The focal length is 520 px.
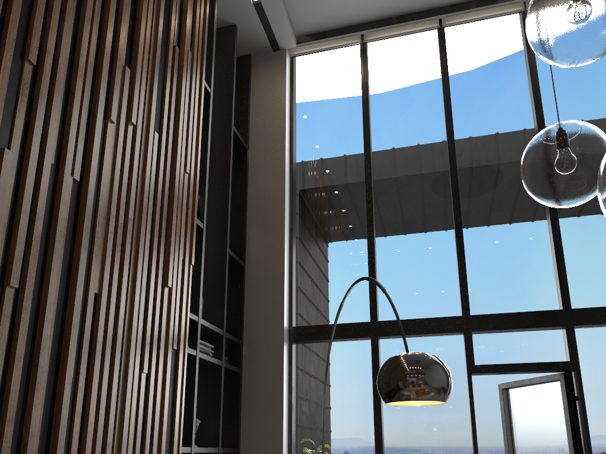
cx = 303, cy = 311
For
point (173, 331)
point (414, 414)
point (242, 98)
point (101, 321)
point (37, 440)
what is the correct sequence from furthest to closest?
point (242, 98), point (414, 414), point (173, 331), point (101, 321), point (37, 440)

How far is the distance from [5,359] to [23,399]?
7.8 inches

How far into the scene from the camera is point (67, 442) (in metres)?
2.43

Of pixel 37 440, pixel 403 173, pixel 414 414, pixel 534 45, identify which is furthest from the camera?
pixel 403 173

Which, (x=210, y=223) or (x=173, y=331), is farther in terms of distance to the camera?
(x=210, y=223)

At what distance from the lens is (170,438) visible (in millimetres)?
3348

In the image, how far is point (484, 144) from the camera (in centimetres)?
529

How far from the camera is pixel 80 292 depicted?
8.29 ft

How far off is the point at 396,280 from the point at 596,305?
180 cm

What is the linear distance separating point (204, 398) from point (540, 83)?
181 inches

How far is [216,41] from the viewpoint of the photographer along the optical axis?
5.58 m

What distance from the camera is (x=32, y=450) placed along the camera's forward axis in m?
2.18

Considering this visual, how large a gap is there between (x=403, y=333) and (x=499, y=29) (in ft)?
15.7

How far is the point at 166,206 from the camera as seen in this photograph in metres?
3.47

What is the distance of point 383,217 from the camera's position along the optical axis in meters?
5.37

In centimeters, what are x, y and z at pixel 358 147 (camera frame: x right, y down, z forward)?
(60, -179, 566)

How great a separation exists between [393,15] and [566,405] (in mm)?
4460

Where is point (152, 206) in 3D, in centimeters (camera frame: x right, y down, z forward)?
(-97, -68, 333)

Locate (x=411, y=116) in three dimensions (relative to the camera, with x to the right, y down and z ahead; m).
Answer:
(1.17, -2.10, 5.59)

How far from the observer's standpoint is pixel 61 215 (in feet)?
8.02

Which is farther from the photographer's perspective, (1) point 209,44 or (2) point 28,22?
(1) point 209,44

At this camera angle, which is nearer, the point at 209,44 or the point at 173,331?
the point at 173,331

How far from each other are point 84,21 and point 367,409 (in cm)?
373
